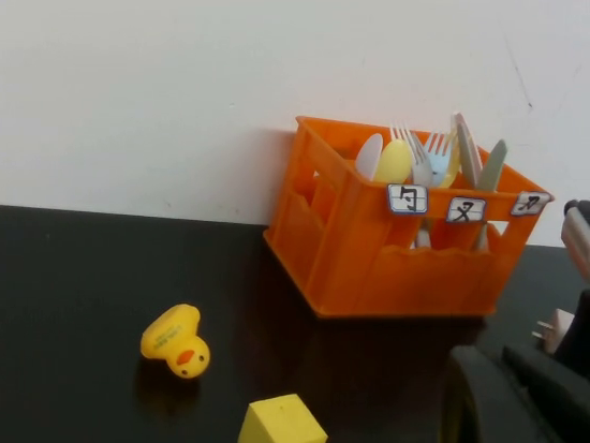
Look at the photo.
If the orange cutlery holder near x=338, y=236 stays put, which way does the yellow toy duck near x=172, y=339 go to reach it, right or left? Answer: right
Picture-wise, is the fork near x=441, y=141 up or down from the yellow cube near x=281, y=441? Answer: up
Which horizontal direction does the orange cutlery holder near x=338, y=236 take toward the fork near x=441, y=141 in this image, right or left? Answer: right
Going by the photo, to move the yellow cube near x=281, y=441 to where the fork near x=441, y=141 is, would you go right or left? Answer: right
The orange cutlery holder near x=338, y=236 is the goal: which vertical direction on screen gets the yellow toy duck near x=172, y=339 there? Answer: up
relative to the camera, is the fork near x=441, y=141 farther or closer than the yellow cube near x=281, y=441? Answer: farther
